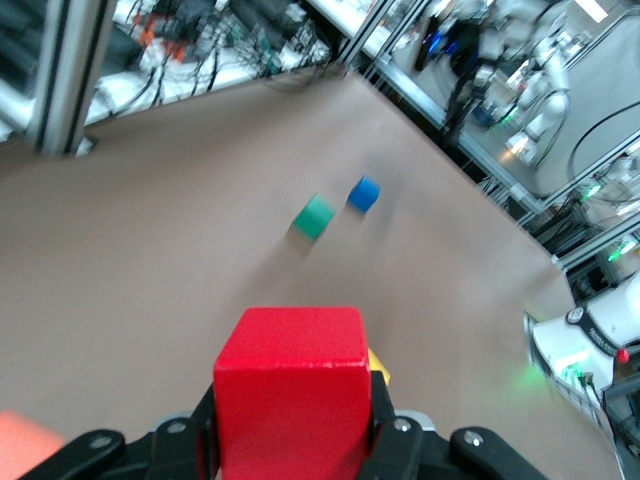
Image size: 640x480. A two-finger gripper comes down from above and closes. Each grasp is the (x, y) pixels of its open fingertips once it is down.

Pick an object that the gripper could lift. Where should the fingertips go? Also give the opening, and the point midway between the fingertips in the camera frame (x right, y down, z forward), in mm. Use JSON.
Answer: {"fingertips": [[296, 207], [327, 232]], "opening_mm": 72, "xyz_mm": [-20, -44, 705]}

